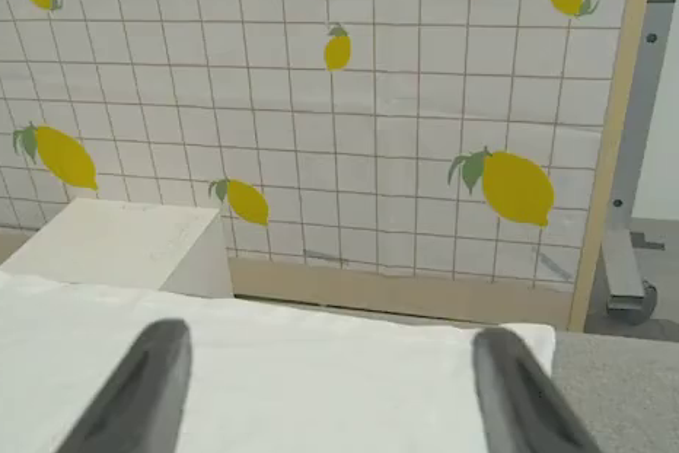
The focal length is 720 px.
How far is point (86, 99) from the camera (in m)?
0.92
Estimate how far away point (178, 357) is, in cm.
10.2
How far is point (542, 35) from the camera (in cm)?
72.2
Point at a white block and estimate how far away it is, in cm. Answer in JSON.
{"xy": [134, 246], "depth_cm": 89.4}
